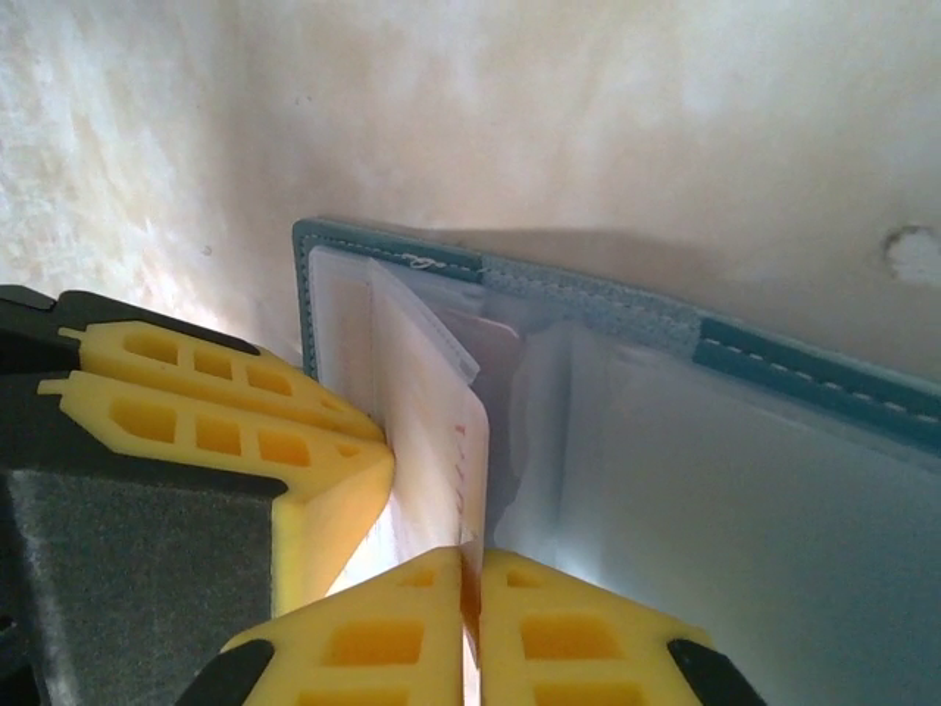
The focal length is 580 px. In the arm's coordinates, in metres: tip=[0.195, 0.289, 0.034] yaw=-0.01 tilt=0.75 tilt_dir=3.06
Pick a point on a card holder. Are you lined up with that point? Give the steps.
Card holder: pixel (732, 477)
Spot straight below the gripper: (549, 518)
Error right in the picture ≈ 0.030 m
Error up in the picture ≈ 0.021 m
Picture right, in the arm's axes = (cos(yaw), sin(yaw)) = (cos(-0.01), sin(-0.01)) = (1.000, -0.010)
Picture up, in the arm's axes = (-sin(yaw), cos(yaw)) = (0.010, 1.000)
Move = error right × picture right + error up × picture up = 0.030 × (1.000, -0.010) + 0.021 × (0.010, 1.000) = (0.030, 0.021) m
Target = tip + move = (0.195, 0.289) + (0.030, 0.021) = (0.225, 0.310) m
Distance to move = √(0.030² + 0.021²) = 0.037 m
Lined up (within 0.02 m)? 0.037 ≥ 0.02, so no
